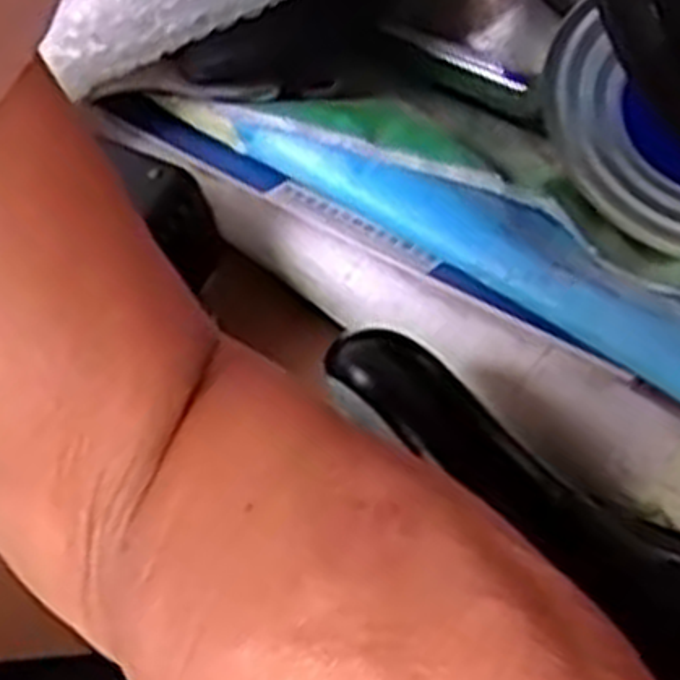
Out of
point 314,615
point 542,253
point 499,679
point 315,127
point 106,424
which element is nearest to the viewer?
point 499,679

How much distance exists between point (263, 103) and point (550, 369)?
0.566 ft

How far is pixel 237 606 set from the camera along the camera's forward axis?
8.32 inches

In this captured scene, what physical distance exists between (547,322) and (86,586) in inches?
10.87

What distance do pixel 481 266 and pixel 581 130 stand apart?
69mm

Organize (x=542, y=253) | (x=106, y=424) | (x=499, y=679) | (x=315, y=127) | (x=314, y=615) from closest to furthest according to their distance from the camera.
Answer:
1. (x=499, y=679)
2. (x=314, y=615)
3. (x=106, y=424)
4. (x=542, y=253)
5. (x=315, y=127)

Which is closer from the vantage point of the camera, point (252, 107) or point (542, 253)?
point (542, 253)

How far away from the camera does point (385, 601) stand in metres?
0.201

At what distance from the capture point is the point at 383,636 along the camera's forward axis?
0.196 m

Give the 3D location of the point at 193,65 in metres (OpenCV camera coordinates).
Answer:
(-0.059, -0.112, 0.538)

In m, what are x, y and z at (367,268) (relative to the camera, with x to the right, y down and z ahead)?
(0.011, -0.029, 0.527)

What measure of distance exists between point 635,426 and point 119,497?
27.2 cm

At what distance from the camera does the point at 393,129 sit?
55.1 centimetres

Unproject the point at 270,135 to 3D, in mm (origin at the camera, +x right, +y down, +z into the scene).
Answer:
(-30, -87, 557)

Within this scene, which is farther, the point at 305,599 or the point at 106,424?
the point at 106,424

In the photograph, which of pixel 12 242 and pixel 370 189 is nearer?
pixel 12 242

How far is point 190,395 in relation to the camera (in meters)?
0.249

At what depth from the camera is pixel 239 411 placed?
24.8 cm

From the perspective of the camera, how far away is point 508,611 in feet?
0.640

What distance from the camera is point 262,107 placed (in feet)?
1.816

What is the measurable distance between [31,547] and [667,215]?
333 mm

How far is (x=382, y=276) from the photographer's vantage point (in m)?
0.523

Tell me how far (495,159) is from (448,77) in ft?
0.188
